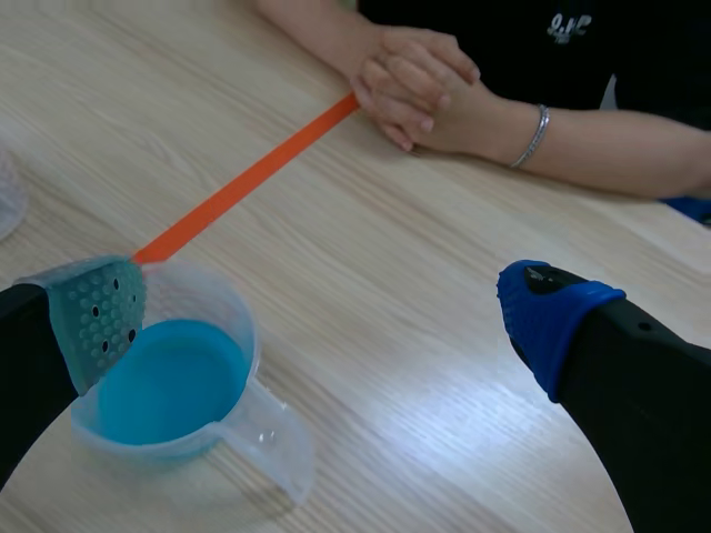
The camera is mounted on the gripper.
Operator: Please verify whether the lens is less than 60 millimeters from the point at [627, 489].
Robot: no
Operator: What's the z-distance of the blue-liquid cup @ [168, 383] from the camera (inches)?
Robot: about 10.2 inches
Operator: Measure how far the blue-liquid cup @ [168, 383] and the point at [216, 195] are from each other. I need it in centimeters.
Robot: about 16.8 centimeters
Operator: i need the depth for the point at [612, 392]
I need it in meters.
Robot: about 0.077 meters
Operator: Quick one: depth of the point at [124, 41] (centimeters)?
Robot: about 45.0 centimeters
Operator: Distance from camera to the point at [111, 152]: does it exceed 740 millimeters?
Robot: no
